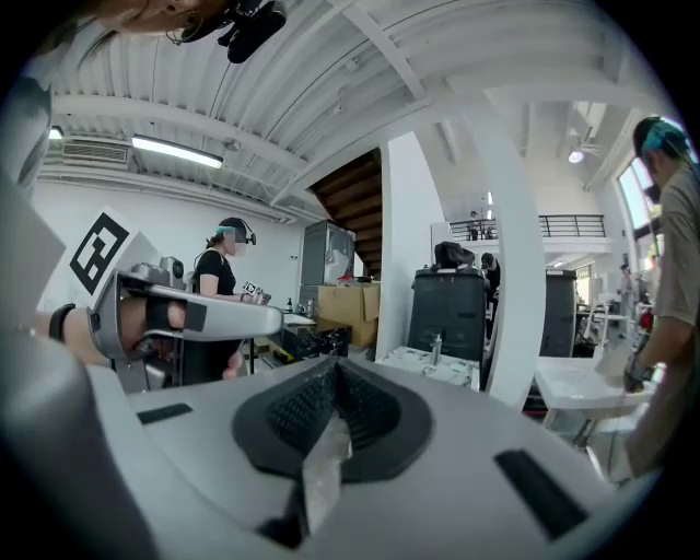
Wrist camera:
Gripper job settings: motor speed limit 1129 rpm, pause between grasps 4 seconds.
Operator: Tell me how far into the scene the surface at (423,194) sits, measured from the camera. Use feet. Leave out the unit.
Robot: 7
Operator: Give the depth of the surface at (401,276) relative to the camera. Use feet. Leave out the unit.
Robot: 5
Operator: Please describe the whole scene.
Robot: A wide fisheye view looks out over a grey gripper device with dark, textured fingers in the foreground. Behind it, people wearing headgear stand at work tables in a white room. There are also a cardboard box, a staircase and a large dark container in the background.
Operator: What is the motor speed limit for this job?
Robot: 1129 rpm
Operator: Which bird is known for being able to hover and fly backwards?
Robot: The hummingbird
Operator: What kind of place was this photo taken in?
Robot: It looks like an indoor workshop or lab with white walls and a high ceiling.
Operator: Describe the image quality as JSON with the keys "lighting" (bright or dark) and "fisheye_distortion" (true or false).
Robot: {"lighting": "bright", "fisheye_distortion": true}
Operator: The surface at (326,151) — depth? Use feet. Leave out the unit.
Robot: 5
